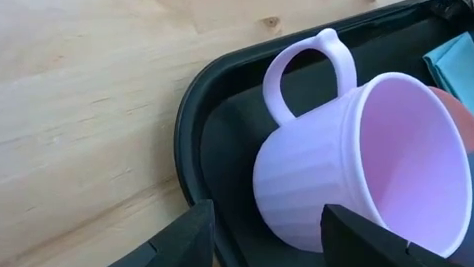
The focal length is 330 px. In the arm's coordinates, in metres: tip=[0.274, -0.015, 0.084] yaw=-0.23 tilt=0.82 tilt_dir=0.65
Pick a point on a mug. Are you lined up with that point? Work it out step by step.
Mug: at (346, 175)
Where the gripper would land if lowered vertically: (174, 224)
Offset right in the image ≈ 0.035 m
Offset up in the image ≈ 0.016 m
Image right, in the arm's axes = (cos(yaw), sin(yaw)) = (cos(-0.23), sin(-0.23)) = (0.974, -0.228)
Image up, in the arm's axes = (-sin(yaw), cos(yaw)) = (0.228, 0.974)
Move = offset right × image right + offset up × image up = 0.035 × (0.974, -0.228) + 0.016 × (0.228, 0.974) = (0.038, 0.008) m
Target = tip + move = (0.274, -0.015) + (0.038, 0.008) = (0.312, -0.007) m
Length of the move = √(0.038² + 0.008²) = 0.039 m
Lined up (within 0.02 m)? 0.039 ≥ 0.02, so no
